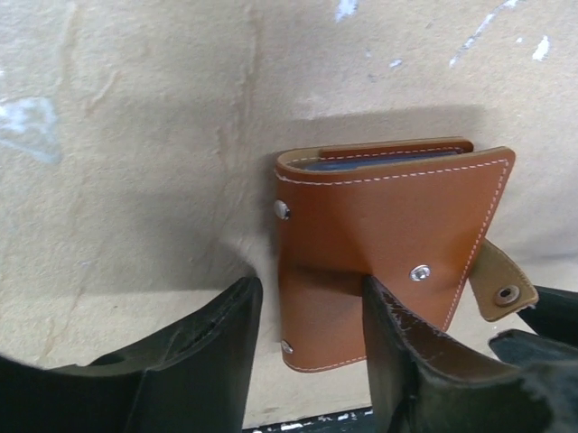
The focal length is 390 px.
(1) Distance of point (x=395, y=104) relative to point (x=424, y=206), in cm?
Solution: 3.4 cm.
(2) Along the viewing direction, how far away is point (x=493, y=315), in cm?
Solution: 14.9 cm.
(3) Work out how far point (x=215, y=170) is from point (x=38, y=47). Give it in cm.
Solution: 4.9 cm.
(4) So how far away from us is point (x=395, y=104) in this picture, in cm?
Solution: 11.9 cm.
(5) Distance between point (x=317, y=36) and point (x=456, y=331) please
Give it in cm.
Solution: 19.3 cm.
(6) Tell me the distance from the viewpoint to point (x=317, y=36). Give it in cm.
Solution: 10.2 cm.
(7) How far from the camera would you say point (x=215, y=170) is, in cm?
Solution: 11.9 cm.
